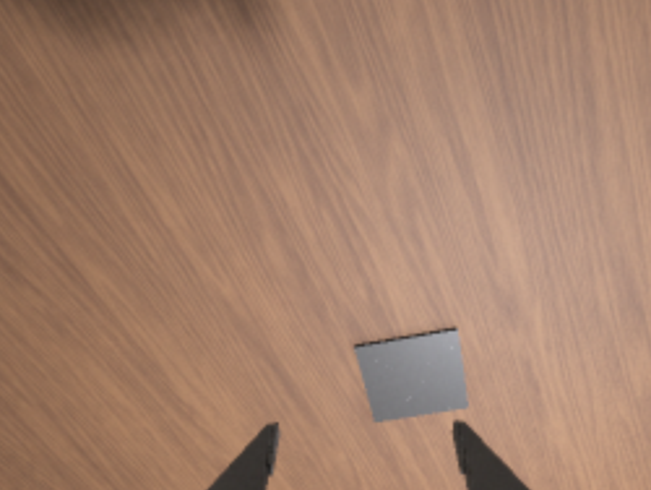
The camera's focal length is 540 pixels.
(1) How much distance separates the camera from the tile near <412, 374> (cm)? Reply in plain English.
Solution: From the viewpoint of this photo, the tile near <412, 374> is 37.3 cm away.
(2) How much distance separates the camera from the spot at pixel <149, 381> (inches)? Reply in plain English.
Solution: The z-distance from the camera to the spot at pixel <149, 381> is 15.5 in.
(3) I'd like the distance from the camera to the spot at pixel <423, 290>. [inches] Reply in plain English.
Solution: From the lens, the spot at pixel <423, 290> is about 13.7 in away.
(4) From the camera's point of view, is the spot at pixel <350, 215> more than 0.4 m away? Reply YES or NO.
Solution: NO
